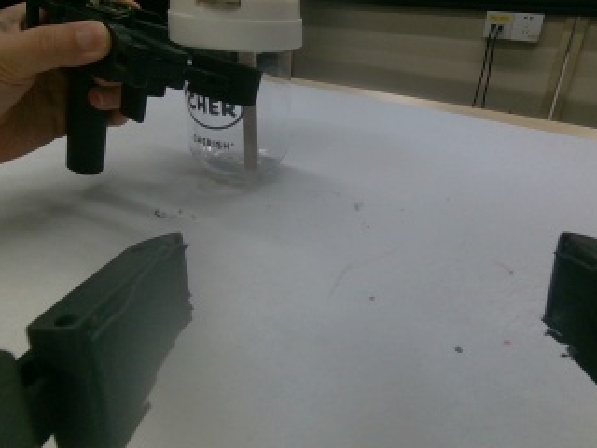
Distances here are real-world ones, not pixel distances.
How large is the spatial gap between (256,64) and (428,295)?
164 mm

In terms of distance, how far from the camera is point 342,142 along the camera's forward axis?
1.190 feet

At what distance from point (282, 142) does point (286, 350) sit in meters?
0.16

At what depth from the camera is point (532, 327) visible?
0.17m

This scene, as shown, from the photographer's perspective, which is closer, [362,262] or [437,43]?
[362,262]

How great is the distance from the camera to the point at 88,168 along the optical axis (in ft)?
0.96

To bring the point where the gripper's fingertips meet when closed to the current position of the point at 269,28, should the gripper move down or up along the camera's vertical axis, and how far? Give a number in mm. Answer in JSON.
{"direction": "up", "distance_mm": 119}

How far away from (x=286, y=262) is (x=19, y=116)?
18.7 cm

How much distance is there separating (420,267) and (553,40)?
1.37 m

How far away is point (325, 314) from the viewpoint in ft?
0.62

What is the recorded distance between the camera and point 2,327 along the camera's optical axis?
0.20 m

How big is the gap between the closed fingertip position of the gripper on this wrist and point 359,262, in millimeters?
111

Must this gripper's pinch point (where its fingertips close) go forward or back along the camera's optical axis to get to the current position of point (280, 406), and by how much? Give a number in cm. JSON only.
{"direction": "forward", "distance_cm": 4.2}

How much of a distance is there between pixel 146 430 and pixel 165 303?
0.09 meters

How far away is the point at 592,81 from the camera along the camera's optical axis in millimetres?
1196

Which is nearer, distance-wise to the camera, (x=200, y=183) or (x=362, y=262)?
(x=362, y=262)

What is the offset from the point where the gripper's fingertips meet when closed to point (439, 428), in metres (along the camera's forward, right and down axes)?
(0.029, 0.032, 0.066)

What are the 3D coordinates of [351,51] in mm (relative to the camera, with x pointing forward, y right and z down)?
(1562, 208, -672)

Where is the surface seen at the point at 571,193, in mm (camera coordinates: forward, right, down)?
(270, 193, -22)

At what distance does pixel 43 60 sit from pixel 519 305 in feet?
0.87

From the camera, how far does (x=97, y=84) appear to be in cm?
26.4

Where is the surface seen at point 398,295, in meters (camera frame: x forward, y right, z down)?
(0.197, 0.049, 0.035)

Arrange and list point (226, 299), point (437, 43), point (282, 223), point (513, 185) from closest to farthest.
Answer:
point (226, 299)
point (282, 223)
point (513, 185)
point (437, 43)

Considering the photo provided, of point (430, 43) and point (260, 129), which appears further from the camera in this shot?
point (430, 43)

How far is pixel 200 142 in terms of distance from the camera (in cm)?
28.1

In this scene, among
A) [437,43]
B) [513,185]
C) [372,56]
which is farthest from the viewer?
[372,56]

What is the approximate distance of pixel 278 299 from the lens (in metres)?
0.20
